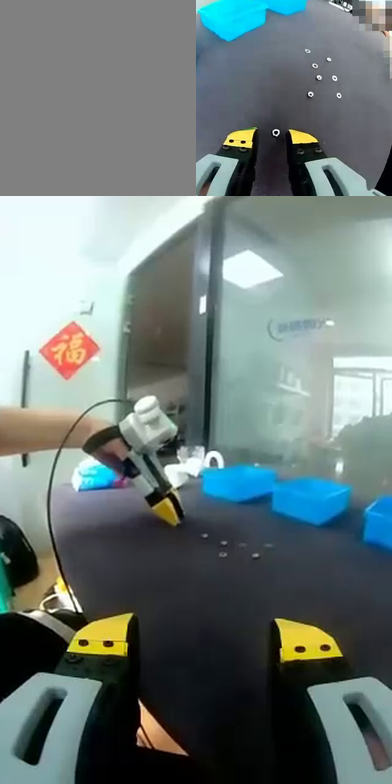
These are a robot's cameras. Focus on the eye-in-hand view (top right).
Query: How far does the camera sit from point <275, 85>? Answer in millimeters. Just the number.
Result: 164
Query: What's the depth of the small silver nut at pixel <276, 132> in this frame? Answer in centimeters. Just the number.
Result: 13.5
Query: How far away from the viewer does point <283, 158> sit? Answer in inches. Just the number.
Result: 4.8
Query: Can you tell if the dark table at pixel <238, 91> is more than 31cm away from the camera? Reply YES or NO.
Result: NO
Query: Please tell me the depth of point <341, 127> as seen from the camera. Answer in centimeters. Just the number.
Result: 15.5
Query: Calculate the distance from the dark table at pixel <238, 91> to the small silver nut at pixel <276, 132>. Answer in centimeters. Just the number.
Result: 7.6
